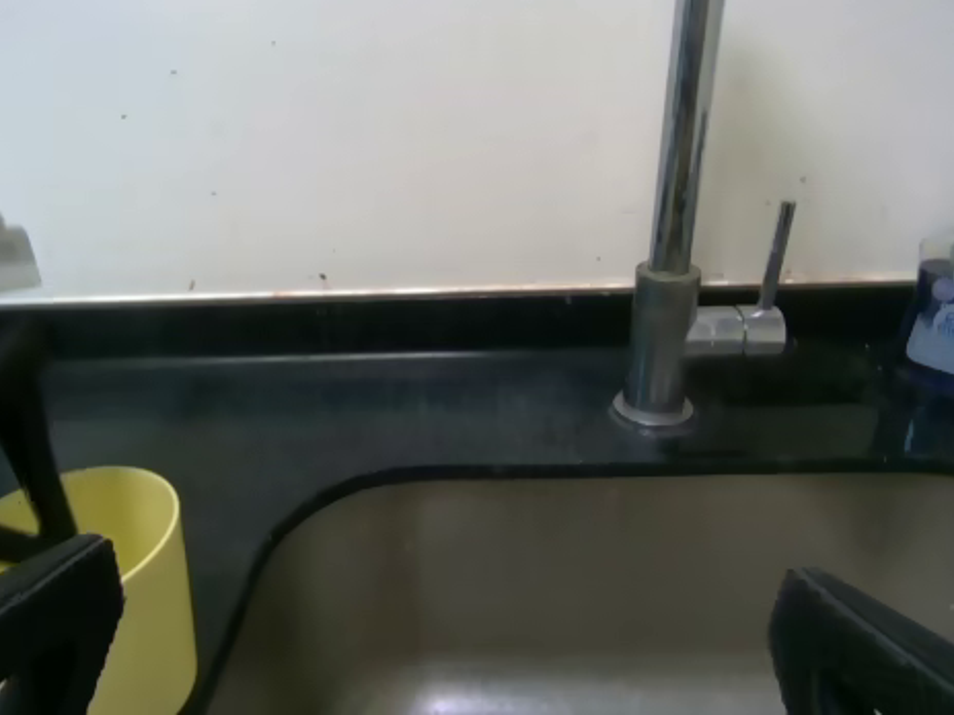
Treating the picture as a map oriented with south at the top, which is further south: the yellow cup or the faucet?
the faucet
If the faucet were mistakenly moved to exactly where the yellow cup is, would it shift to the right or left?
left
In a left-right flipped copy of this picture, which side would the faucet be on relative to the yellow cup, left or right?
left
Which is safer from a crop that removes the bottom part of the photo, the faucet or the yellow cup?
the faucet
